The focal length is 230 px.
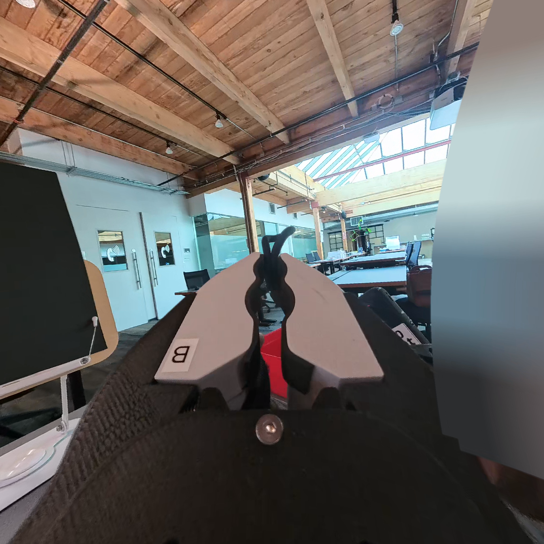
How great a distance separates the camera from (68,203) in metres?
3.919

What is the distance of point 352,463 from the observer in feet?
0.145

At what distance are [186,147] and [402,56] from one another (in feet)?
12.424

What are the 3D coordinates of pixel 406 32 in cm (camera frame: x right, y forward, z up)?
(156.2, 265.8, 279.3)

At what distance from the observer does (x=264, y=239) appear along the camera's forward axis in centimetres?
13.5

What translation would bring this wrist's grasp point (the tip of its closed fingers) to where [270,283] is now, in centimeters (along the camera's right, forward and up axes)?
(0.0, -1.3, -1.6)

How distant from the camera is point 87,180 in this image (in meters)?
4.165

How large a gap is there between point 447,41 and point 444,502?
4546mm

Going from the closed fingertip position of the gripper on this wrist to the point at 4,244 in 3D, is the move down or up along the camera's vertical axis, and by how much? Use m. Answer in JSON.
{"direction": "up", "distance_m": 0.042}

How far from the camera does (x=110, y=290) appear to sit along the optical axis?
172.04 inches

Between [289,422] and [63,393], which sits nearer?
[289,422]

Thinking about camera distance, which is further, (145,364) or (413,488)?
(145,364)

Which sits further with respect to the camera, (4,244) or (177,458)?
(4,244)

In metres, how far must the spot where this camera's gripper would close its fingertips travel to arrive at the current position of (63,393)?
0.597

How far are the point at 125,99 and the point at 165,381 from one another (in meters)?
4.118

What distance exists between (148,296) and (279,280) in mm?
5581

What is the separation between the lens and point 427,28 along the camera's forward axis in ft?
8.643

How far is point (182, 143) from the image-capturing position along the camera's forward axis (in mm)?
4413

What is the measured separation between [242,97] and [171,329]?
3.865 m

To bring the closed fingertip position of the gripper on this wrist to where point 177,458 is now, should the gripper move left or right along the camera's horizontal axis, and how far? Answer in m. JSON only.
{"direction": "left", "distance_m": 0.018}

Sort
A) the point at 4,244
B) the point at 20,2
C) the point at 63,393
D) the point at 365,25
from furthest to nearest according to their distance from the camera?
1. the point at 365,25
2. the point at 20,2
3. the point at 63,393
4. the point at 4,244

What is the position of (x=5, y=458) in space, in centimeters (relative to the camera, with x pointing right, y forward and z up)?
(-49.7, 42.6, -34.8)

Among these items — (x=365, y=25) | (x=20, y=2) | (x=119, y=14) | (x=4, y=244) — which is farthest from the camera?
(x=365, y=25)

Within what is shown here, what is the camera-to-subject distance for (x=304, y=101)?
3632mm

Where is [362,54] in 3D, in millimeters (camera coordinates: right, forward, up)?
(1149, 2888, 2755)

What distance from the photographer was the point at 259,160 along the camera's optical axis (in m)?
4.731

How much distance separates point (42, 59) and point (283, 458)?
386.3 cm
